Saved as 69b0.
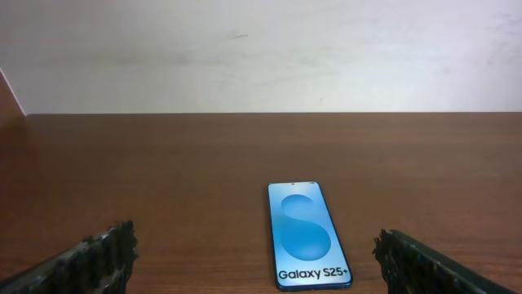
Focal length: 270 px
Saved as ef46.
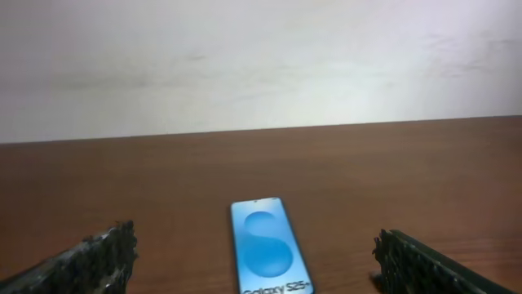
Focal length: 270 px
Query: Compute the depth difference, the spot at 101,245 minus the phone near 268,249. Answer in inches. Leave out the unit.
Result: -9
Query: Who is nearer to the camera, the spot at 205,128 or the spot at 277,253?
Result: spot at 277,253
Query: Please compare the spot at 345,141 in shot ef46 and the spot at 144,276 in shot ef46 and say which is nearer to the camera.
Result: spot at 144,276 in shot ef46
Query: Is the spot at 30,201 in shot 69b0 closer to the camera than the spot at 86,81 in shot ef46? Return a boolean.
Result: True
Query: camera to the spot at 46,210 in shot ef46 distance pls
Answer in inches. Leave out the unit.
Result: 15
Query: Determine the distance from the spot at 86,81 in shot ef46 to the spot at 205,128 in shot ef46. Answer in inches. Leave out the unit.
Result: 11
